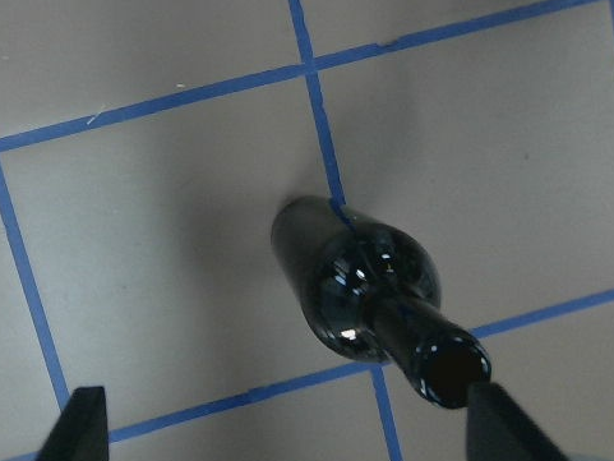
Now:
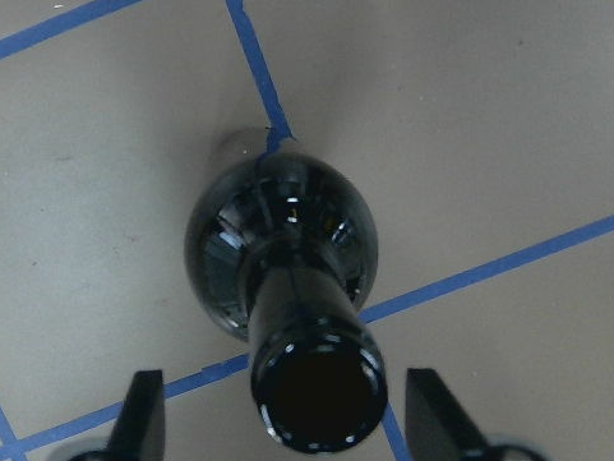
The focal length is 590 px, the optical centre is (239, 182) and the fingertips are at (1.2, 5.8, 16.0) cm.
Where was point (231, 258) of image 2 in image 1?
[341, 292]
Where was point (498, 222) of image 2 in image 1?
[497, 293]
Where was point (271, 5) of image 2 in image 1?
[343, 105]
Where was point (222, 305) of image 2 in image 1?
[329, 324]
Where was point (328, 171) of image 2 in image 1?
[406, 238]
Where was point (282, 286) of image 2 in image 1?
[405, 309]
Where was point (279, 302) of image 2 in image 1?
[408, 319]
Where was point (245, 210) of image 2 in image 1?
[352, 262]
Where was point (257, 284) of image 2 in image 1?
[372, 309]
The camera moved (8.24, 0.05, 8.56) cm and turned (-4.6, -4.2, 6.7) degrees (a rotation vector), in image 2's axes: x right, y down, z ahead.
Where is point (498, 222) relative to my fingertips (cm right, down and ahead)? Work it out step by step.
In image 1: (497, 293)
Lens distortion: small
With the camera's turn undone = (497, 293) rotated by (4.6, 4.2, -6.7) degrees = (556, 214)
Shift in x = 556 - 498 = 58 px
Pixels from centre = 556 - 239 = 317 px
Depth = (focal length * move right - pixels from centre * move ahead) / shift = (590 * 8.24 - 317 * 8.56) / 58 = (4861.6 - 2713.52) / 58 = 2148.08 / 58 = 37.0 cm
Right of the camera = (x - centre x) * depth / focal length = (498 - 239) * 37.0 / 590 = 16.2 cm
Down from the camera = (y - centre y) * depth / focal length = (222 - 182) * 37.0 / 590 = 2.5 cm
Offset = (right, down, depth) - fingertips = (16.2, 2.5, 37.0) - (1.2, 5.8, 16.0) = (15.0, -3.3, 21.0) cm
Between the fingers? no
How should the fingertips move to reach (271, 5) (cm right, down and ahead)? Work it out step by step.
In image 1: (343, 105)
Lens distortion: small
With the camera's turn undone = (343, 105) rotated by (4.6, 4.2, -6.7) degrees = (377, 40)
Shift in x = 377 - 271 = 106 px
Pixels from centre = 377 - 239 = 138 px
Depth = (focal length * move right - pixels from centre * move ahead) / shift = (590 * 8.24 - 138 * 8.56) / 106 = (4861.6 - 1181.28) / 106 = 3680.32 / 106 = 34.7 cm
Right of the camera = (x - centre x) * depth / focal length = (271 - 239) * 34.7 / 590 = 1.9 cm
Down from the camera = (y - centre y) * depth / focal length = (5 - 182) * 34.7 / 590 = -10.4 cm
Offset = (right, down, depth) - fingertips = (1.9, -10.4, 34.7) - (1.2, 5.8, 16.0) = (0.7, -16.2, 18.7) cm
Between the fingers? no
